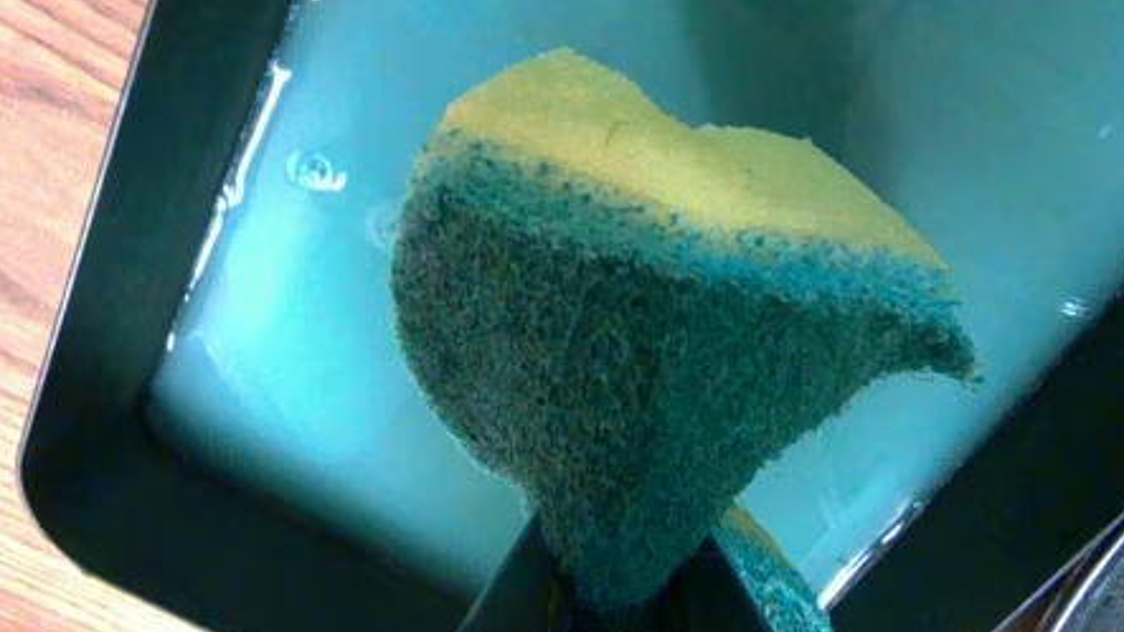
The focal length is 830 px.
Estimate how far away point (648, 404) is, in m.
0.07
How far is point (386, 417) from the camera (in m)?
0.20
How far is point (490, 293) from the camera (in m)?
0.07
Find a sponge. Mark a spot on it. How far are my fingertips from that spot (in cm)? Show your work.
Where the fingertips would meet: at (606, 548), depth ~ 9.5 cm
Sponge: at (660, 328), depth ~ 6.9 cm
Forward = object depth - fingertip depth = 6.9 - 9.5 = -2.6 cm
Right of the fingertips ~ 0.5 cm
Down from the fingertips ~ -2.8 cm
Total distance = sqrt(forward**2 + right**2 + down**2) = sqrt((-2.6)**2 + 0.5**2 + (-2.8)**2) = 3.9 cm
